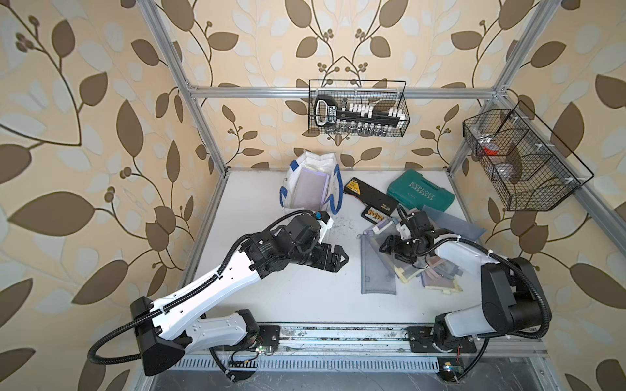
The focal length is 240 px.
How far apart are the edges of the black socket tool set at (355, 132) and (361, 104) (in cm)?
10.5
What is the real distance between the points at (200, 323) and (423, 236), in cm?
60.2
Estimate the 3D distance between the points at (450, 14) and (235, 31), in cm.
69.4
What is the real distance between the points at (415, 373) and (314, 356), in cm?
29.9
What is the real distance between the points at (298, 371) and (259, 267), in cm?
46.4
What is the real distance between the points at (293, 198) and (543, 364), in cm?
94.4
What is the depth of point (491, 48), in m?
0.83
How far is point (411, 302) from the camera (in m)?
0.83
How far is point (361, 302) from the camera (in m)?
0.84
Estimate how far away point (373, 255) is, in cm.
92.7
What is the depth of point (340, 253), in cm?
60.2
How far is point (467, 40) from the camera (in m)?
0.81
